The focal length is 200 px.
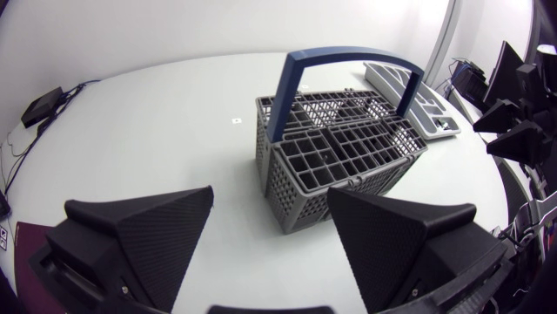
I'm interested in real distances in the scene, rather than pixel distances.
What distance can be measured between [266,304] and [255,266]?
5.4cm

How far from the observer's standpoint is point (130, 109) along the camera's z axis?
399mm

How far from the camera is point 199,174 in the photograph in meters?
0.300

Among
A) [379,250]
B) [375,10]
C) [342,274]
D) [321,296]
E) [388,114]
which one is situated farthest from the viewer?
[375,10]

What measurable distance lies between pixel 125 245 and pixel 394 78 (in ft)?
2.446

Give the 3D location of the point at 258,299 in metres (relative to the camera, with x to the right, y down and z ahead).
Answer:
(-0.014, 0.187, 0.180)

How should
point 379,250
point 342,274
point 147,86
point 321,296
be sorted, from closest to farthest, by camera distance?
1. point 379,250
2. point 321,296
3. point 342,274
4. point 147,86

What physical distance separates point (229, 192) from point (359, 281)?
0.784 ft

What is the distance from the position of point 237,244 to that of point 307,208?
0.112 metres

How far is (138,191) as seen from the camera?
0.260 meters

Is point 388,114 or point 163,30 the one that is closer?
point 388,114

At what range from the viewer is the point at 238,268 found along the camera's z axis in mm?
207

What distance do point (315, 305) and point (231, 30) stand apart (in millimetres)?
746

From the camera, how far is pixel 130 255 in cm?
4.1

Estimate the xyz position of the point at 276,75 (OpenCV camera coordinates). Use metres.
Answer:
(0.017, -0.196, 0.555)

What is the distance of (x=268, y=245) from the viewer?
0.763ft

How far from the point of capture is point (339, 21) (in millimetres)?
672

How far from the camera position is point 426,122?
0.448 metres

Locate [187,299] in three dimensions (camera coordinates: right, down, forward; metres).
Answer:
(-0.100, 0.190, 0.166)

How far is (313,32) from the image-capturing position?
2.252ft

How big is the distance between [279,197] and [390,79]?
0.616 metres

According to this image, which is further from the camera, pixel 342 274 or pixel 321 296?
pixel 342 274

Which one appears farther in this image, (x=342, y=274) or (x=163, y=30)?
(x=163, y=30)
